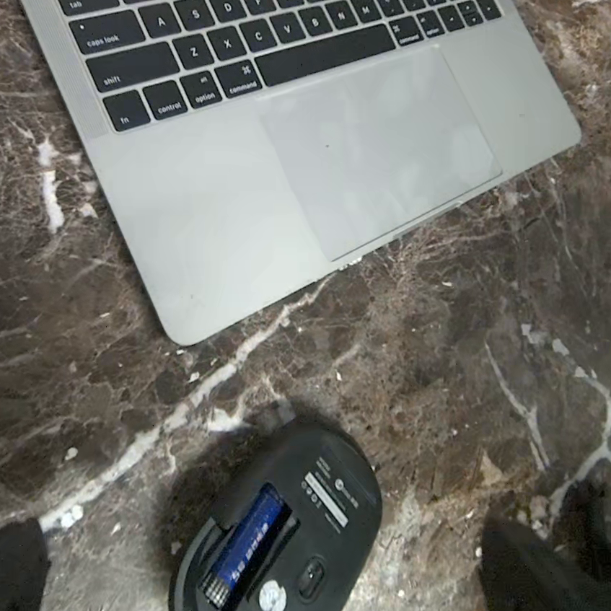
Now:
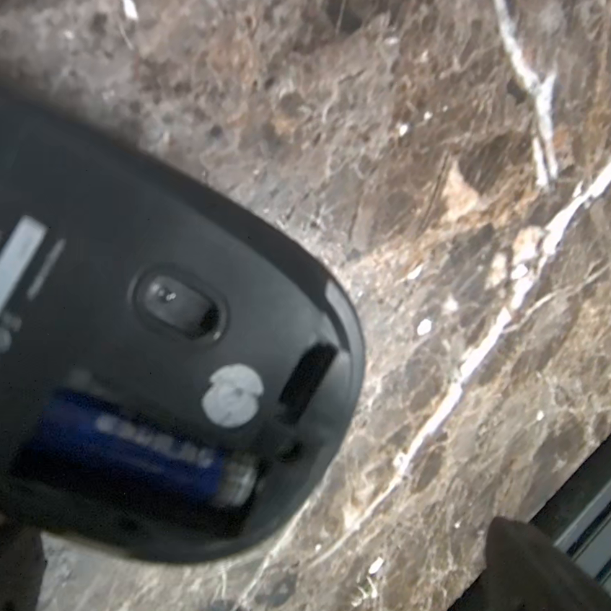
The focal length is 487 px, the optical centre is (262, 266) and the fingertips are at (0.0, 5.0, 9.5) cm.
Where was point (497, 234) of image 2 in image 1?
[517, 497]
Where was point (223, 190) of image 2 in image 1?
[369, 456]
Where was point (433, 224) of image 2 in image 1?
[477, 486]
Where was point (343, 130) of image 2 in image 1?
[425, 430]
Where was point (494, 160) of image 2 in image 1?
[508, 452]
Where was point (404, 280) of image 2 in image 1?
[464, 518]
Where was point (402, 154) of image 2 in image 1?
[456, 445]
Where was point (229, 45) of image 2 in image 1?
[374, 391]
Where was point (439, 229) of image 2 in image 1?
[481, 489]
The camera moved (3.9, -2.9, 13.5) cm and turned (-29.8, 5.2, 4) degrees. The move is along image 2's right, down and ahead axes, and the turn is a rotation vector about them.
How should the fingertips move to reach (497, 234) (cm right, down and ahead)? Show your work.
Same point in image 1: (517, 497)
Lens distortion: small, but non-square pixels can throw off triangulation
Depth by eye ≈ 14.6 cm
Right of the camera = (x - centre x) * depth / focal length = (497 - 262) * 14.6 / 487 = 7.0 cm
Down from the camera = (y - centre y) * depth / focal length = (234 - 266) * 14.6 / 487 = -1.0 cm
From the fingertips = (right, down, depth) - fingertips = (7.0, -1.0, 14.6) - (0.0, 5.0, 9.5) = (7.0, -6.0, 5.1) cm
Between the fingers? no
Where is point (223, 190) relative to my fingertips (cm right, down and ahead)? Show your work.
Same point in image 1: (369, 456)
Lens distortion: small
With the camera's turn undone = (369, 456) rotated by (29.8, -5.2, -4) degrees = (321, 187)
Parallax in x = 321 - 223 = 98 px
Pixels from centre = 321 - 262 = 59 px
Depth = (focal length * move right - pixels from centre * move ahead) / parallax = (487 * 3.9 - 59 * 13.5) / 98 = (1899.3 - 796.5) / 98 = 1102.8 / 98 = 11.3 cm
Right of the camera = (x - centre x) * depth / focal length = (223 - 262) * 11.3 / 487 = -0.9 cm
Down from the camera = (y - centre y) * depth / focal length = (190 - 266) * 11.3 / 487 = -1.8 cm
From the fingertips = (right, down, depth) - fingertips = (-0.9, -1.8, 11.3) - (0.0, 5.0, 9.5) = (-0.9, -6.8, 1.8) cm
Between the fingers? no
